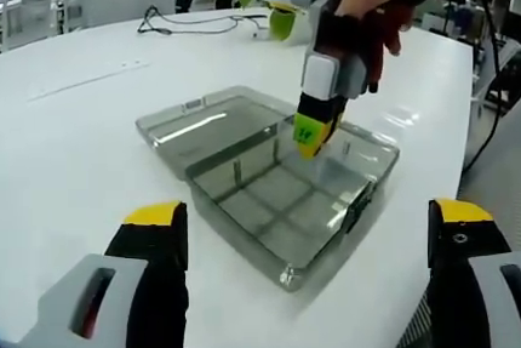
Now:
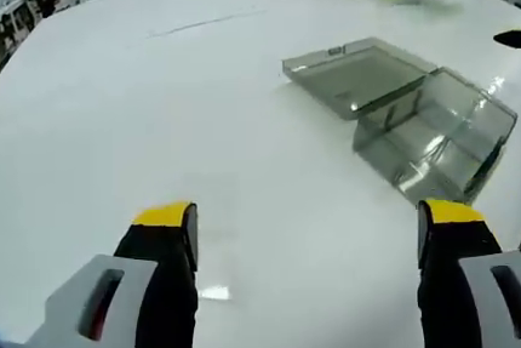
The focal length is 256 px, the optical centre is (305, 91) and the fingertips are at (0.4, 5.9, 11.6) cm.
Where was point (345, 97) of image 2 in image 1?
[188, 155]
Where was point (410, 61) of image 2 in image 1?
[274, 106]
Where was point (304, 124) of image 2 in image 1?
[153, 184]
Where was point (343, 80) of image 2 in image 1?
[195, 135]
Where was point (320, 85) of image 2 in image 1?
[168, 143]
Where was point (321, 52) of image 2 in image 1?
[178, 107]
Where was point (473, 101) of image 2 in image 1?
[343, 141]
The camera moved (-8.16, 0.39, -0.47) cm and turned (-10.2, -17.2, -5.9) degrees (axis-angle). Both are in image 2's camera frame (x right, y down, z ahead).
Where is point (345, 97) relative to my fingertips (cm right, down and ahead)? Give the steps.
In image 1: (188, 155)
Lens distortion: too large to triangulate
Depth ~ 24.9 cm
Right of the camera = (x - centre x) * depth / focal length = (345 - 305) * 24.9 / 256 = 3.9 cm
Down from the camera = (y - centre y) * depth / focal length = (97 - 91) * 24.9 / 256 = 0.6 cm
Offset = (right, down, depth) - fingertips = (3.9, 0.6, 24.9) - (0.4, 5.9, 11.6) = (3.5, -5.3, 13.3) cm
Is that point where the fingertips would close? no
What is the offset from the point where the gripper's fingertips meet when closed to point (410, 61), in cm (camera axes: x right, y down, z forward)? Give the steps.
In image 1: (274, 106)
Lens distortion: too large to triangulate
Depth ~ 32.0 cm
Right of the camera ~ 13.9 cm
Down from the camera ~ -4.1 cm
Offset = (right, down, depth) - fingertips = (13.9, -4.1, 32.0) - (0.4, 5.9, 11.6) = (13.5, -10.0, 20.4) cm
Is that point where the fingertips would close? no
